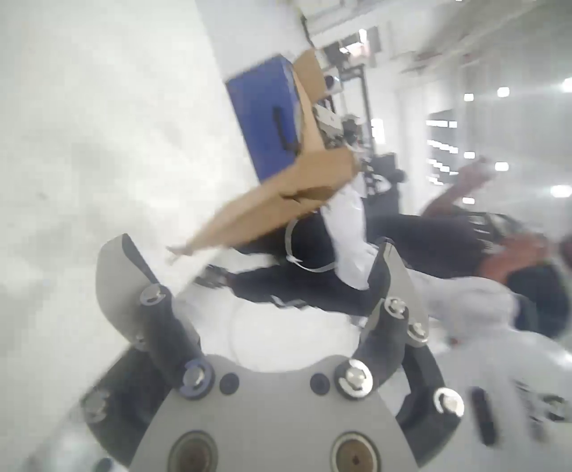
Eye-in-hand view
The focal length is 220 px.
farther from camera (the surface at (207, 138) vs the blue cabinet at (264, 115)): the blue cabinet at (264, 115)
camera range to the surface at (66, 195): 240mm
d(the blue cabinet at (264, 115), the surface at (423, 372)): 747mm
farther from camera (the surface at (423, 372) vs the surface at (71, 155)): the surface at (71, 155)
